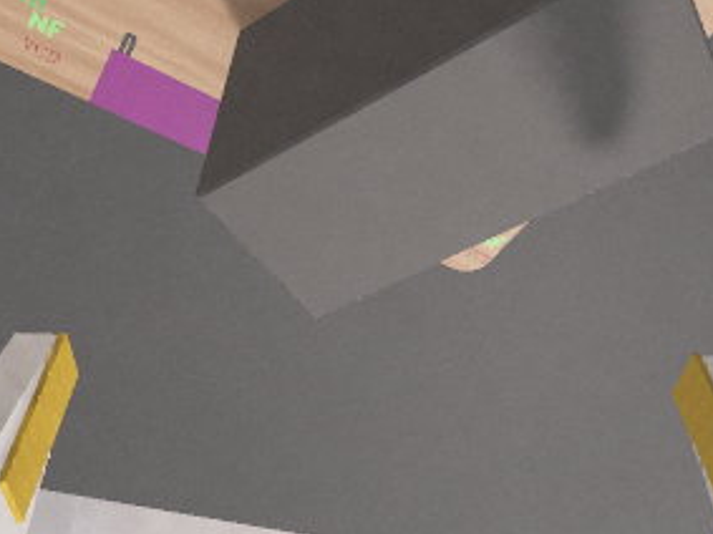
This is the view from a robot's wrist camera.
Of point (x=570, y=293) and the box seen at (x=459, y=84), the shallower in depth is the box seen at (x=459, y=84).
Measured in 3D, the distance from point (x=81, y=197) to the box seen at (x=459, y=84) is 16cm.
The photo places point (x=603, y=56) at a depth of 12cm.
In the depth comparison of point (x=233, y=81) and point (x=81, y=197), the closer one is point (x=233, y=81).
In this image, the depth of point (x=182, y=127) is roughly 22cm.
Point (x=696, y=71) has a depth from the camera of 12cm.
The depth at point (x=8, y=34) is 19cm.
